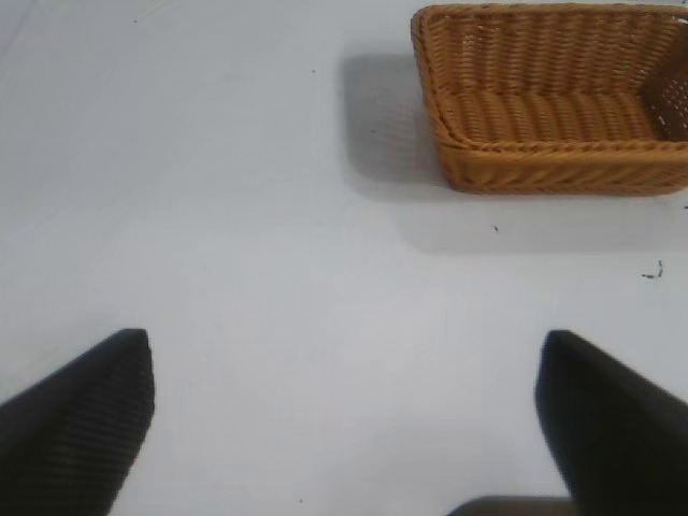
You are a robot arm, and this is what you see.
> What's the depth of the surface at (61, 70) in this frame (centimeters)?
Approximately 48.9 cm.
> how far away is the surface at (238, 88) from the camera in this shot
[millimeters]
492 mm, roughly.
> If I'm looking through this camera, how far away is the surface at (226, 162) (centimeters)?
44.0 cm, roughly.
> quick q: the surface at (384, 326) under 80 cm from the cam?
yes
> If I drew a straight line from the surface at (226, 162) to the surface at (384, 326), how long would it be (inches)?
I'd say 7.3 in.
